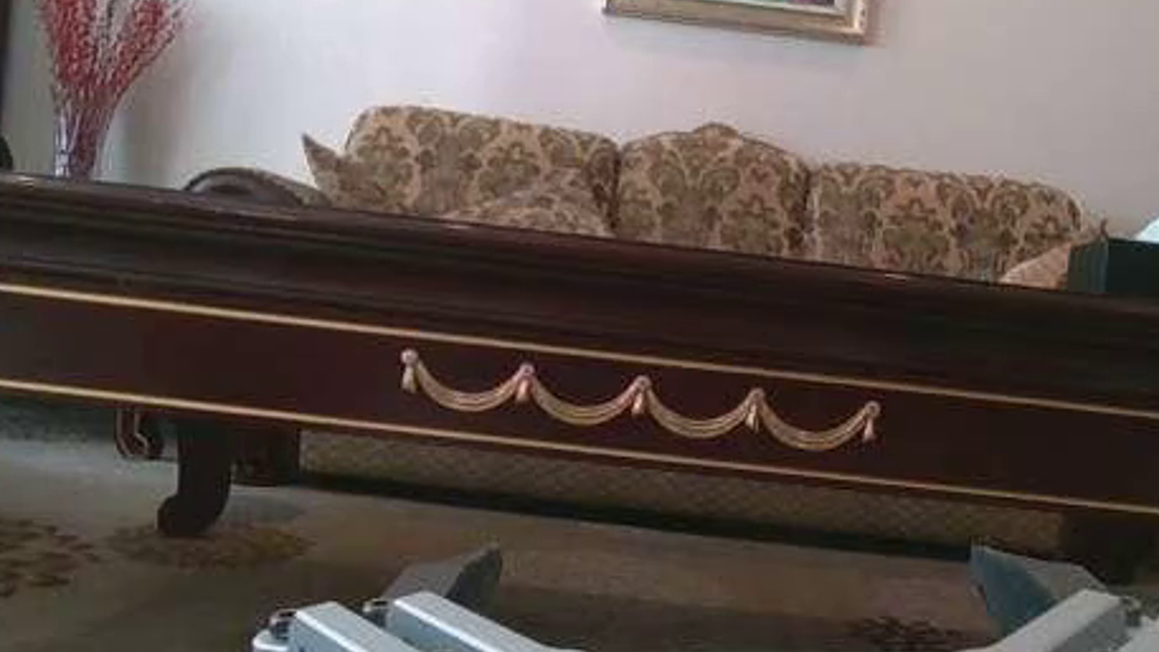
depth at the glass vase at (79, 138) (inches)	112
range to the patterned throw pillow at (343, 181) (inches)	90
